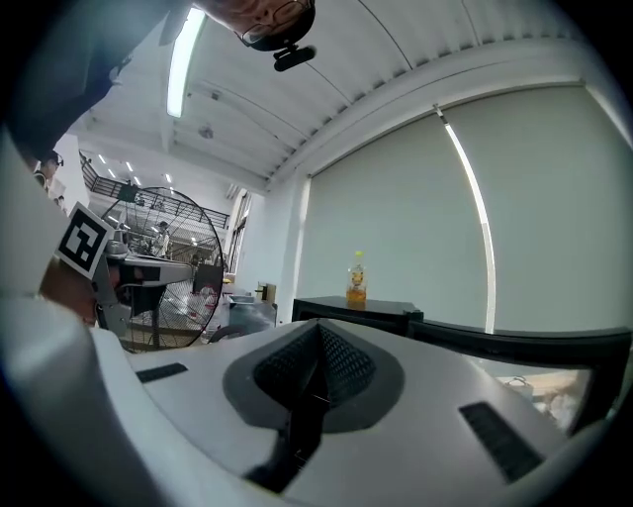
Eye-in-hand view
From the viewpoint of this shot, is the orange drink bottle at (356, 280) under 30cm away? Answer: nope
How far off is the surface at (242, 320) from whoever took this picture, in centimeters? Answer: about 145.6cm
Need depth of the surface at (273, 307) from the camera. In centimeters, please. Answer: about 175.6cm
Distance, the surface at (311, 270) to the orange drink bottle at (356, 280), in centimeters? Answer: about 131.3cm
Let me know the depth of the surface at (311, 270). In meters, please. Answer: about 1.880m
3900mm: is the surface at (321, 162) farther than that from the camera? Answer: nope
